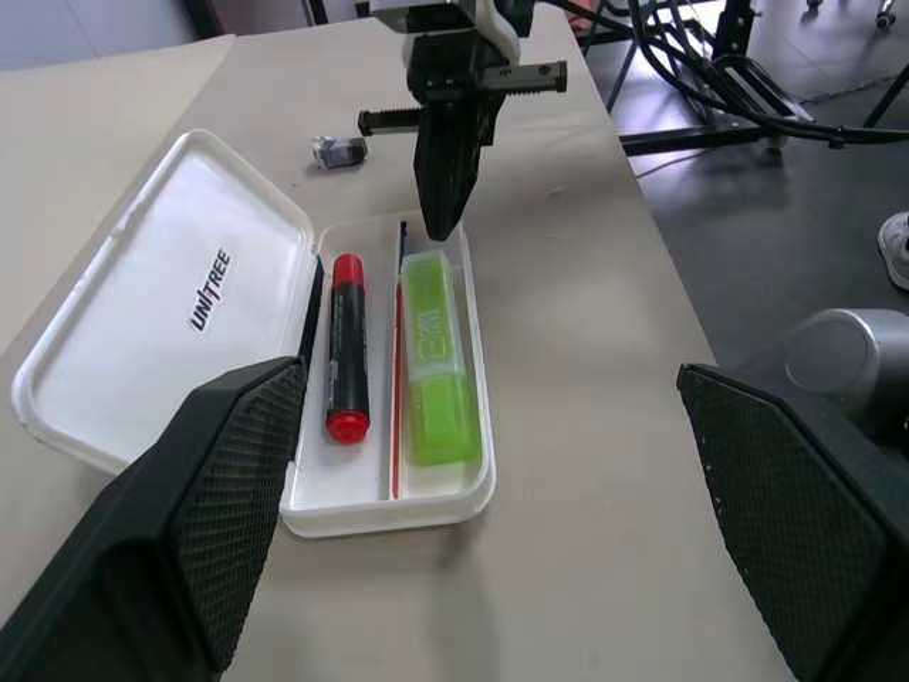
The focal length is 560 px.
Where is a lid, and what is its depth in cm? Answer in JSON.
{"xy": [193, 291], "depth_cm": 23.9}
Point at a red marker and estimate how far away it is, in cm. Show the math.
Pixel: (348, 390)
Edge pixels: (330, 348), (365, 348)
Apparent span = 365 - 330 = 35 px
Physical span ~ 1.6 cm
Distance = focal length * physical span / apparent span = 560 * 1.6 / 35 = 25.6 cm
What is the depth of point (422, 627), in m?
0.195
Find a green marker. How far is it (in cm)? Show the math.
Pixel: (443, 412)
Edge pixels: (408, 360), (462, 354)
Apparent span = sqrt((462 - 408)**2 + (360 - 354)**2) = 54 px
Physical span ~ 2.4 cm
Distance = focal length * physical span / apparent span = 560 * 2.4 / 54 = 24.9 cm
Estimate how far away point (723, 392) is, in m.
0.087
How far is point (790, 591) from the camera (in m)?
0.069
